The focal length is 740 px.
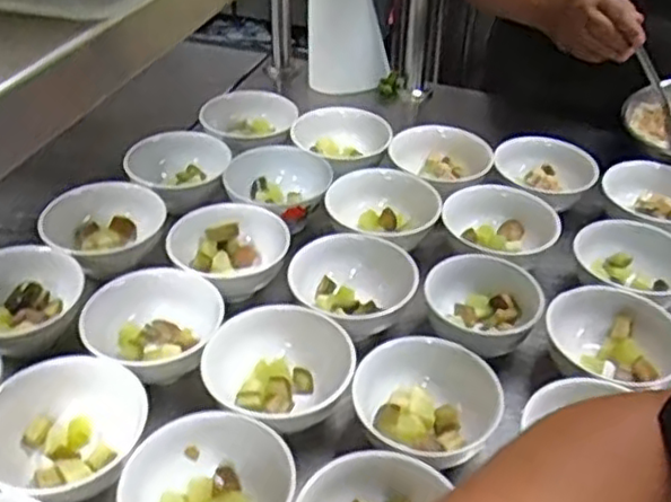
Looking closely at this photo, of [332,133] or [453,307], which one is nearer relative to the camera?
[453,307]

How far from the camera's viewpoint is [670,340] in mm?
674

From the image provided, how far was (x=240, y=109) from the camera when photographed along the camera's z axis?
97.0 centimetres

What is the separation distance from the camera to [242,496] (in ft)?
1.834

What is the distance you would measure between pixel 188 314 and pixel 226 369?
94mm

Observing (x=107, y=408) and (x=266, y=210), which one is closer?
(x=107, y=408)

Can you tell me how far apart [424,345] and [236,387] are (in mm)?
161

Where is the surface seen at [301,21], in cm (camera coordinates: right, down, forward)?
(-5.1, -34.0, 108.9)

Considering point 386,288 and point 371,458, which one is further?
point 386,288

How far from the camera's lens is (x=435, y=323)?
2.212ft

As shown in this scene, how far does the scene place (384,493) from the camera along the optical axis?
1.783 feet

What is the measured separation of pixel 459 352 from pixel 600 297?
160mm

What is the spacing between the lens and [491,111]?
1.131m

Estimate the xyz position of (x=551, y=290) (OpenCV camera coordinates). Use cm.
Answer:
(23.5, 4.3, 79.8)

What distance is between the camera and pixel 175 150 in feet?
2.909

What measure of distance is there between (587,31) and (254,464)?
2.151ft

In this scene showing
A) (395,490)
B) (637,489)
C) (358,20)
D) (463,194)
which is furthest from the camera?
(358,20)

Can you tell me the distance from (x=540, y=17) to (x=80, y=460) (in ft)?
2.496

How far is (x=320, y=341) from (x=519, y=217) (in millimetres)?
291

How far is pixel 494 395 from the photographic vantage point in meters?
0.608

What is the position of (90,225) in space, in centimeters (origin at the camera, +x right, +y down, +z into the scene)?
(-25.5, -2.7, 78.4)

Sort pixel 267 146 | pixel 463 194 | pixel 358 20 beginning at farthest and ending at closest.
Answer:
pixel 358 20
pixel 267 146
pixel 463 194

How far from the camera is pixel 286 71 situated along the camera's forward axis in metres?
1.167
